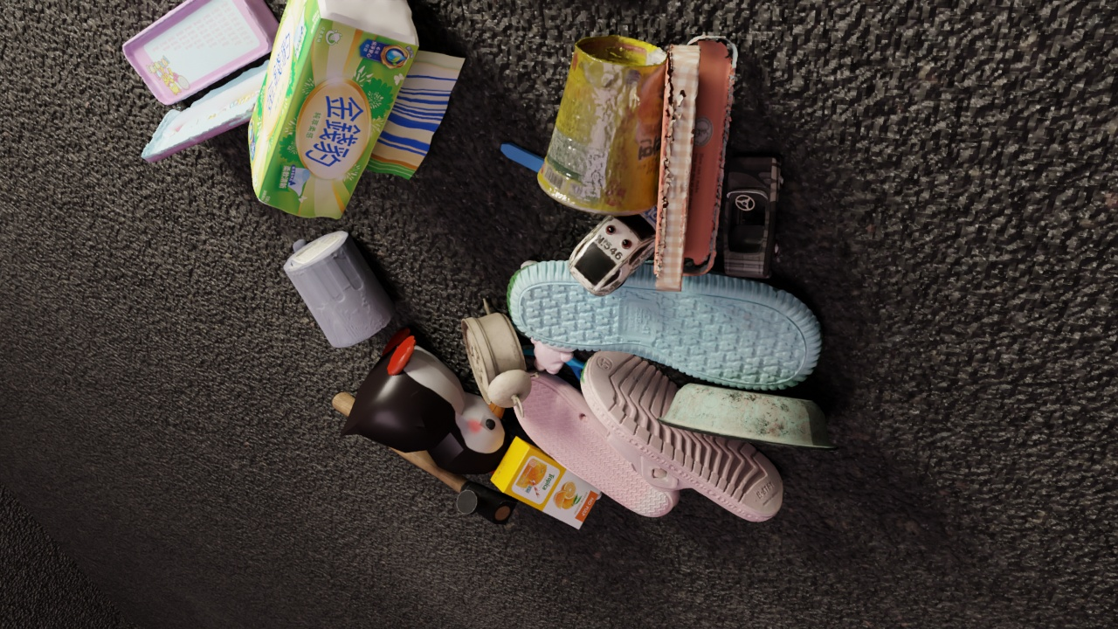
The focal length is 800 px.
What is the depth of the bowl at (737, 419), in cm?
71.1
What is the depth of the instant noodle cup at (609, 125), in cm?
59.5
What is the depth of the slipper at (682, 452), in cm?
79.9
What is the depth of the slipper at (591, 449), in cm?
88.2
